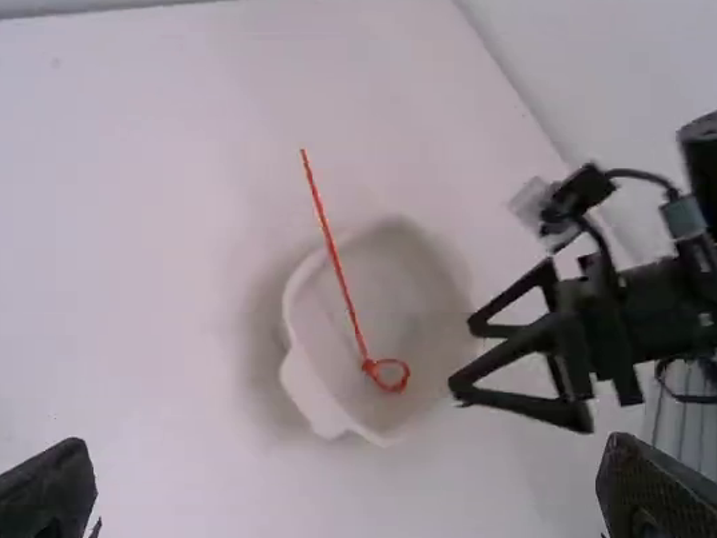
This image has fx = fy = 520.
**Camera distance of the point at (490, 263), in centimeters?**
59.4

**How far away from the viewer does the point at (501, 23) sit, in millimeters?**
858

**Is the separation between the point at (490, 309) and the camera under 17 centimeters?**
No.

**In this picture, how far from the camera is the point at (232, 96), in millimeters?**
445

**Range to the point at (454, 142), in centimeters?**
66.1

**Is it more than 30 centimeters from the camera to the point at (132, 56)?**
Yes.

